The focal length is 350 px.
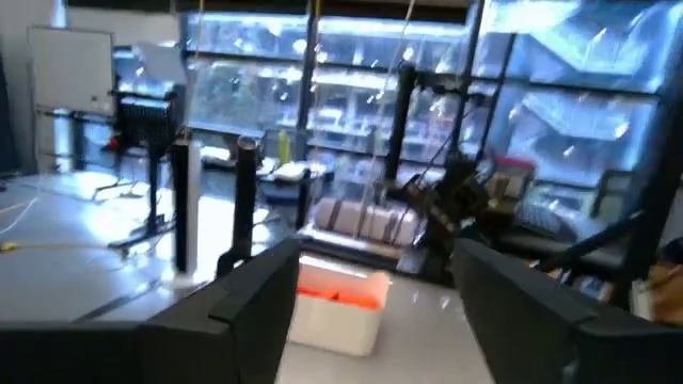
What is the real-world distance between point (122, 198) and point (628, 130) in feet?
13.256

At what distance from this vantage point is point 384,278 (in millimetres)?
572

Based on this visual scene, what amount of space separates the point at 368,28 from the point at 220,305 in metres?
3.032

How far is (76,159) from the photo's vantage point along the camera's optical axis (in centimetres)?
311.3

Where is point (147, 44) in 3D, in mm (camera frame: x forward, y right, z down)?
(2807, -1614, -1241)

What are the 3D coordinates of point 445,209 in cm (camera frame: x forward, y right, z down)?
(62.1, 18.2, 2.5)

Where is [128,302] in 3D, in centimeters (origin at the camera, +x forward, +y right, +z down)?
(170.0, -107.3, 53.2)

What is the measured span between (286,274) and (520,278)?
57mm

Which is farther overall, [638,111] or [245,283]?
[638,111]

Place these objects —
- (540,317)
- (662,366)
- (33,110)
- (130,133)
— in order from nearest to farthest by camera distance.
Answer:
(662,366), (540,317), (130,133), (33,110)

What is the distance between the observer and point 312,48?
2908 millimetres

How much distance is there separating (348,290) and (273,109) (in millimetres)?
2724

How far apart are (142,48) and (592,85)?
3.483 m

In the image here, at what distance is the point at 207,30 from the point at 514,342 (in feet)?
11.677

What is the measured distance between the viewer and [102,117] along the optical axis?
2822mm

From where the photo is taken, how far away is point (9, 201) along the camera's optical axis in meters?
2.688

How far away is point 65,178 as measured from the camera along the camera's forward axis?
318.8cm

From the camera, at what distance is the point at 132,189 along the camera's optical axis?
310.0 centimetres

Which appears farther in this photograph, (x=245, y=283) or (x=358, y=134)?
(x=358, y=134)

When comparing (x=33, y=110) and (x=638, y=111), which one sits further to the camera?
(x=33, y=110)

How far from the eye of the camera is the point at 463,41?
264.9 centimetres

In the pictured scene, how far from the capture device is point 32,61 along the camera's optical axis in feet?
9.407

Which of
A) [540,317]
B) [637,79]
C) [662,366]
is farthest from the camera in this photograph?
[637,79]
